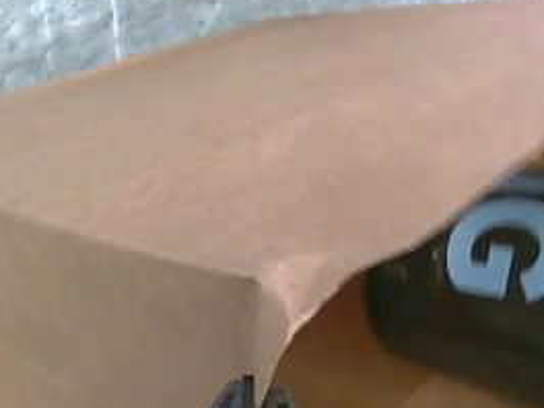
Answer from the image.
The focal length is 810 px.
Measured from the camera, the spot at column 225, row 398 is 12.9 cm away.
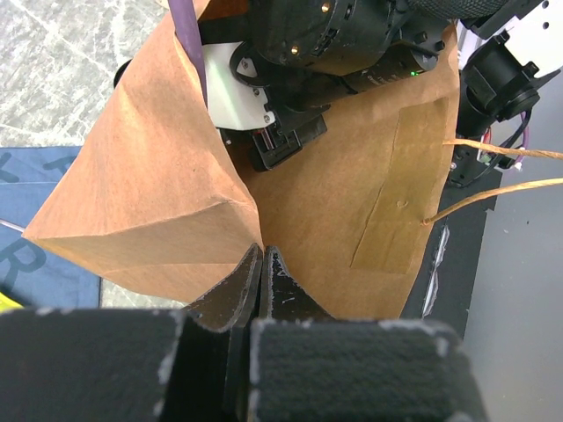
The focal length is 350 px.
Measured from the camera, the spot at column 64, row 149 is 43.0 cm away.
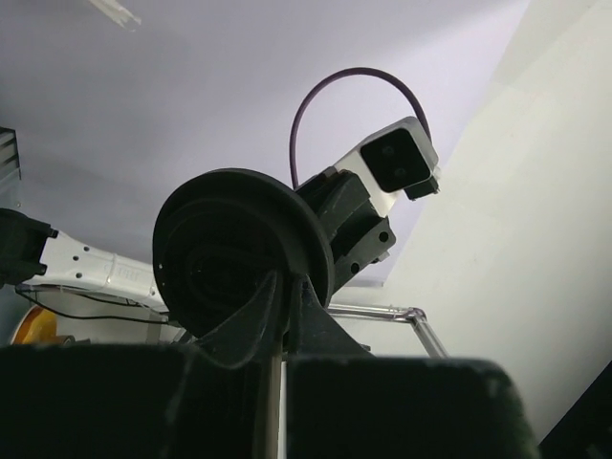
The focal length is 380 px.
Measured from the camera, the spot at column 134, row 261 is 52.7 cm away.
